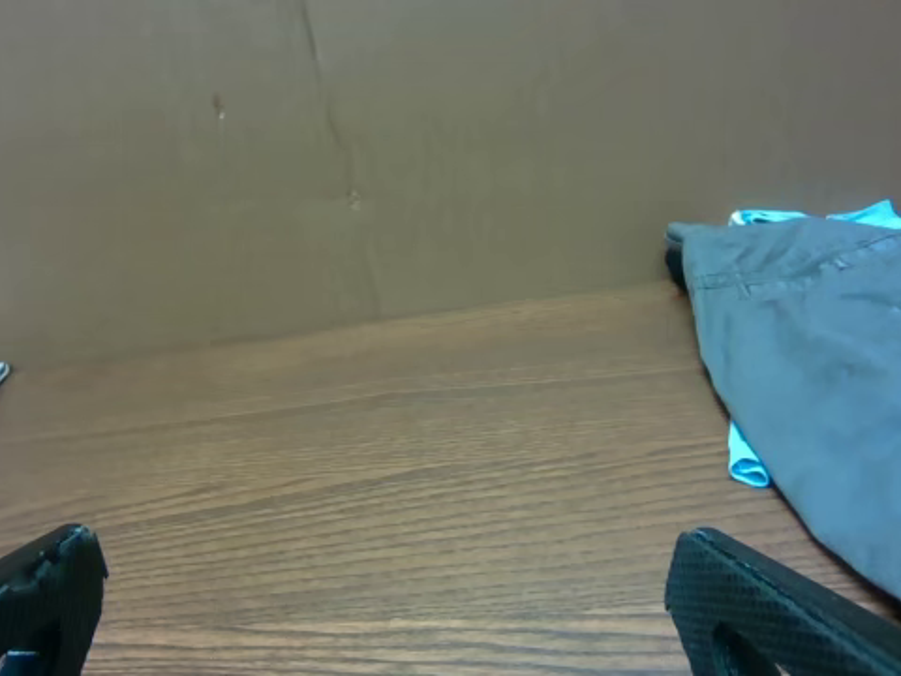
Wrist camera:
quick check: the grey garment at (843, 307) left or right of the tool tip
right
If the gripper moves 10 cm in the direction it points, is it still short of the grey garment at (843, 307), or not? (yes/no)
Yes.
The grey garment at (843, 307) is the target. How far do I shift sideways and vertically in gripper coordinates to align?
Right: 30.2 cm and down: 7.7 cm.
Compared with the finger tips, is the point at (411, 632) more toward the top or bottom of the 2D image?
Bottom.
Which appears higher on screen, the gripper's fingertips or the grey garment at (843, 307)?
The grey garment at (843, 307).
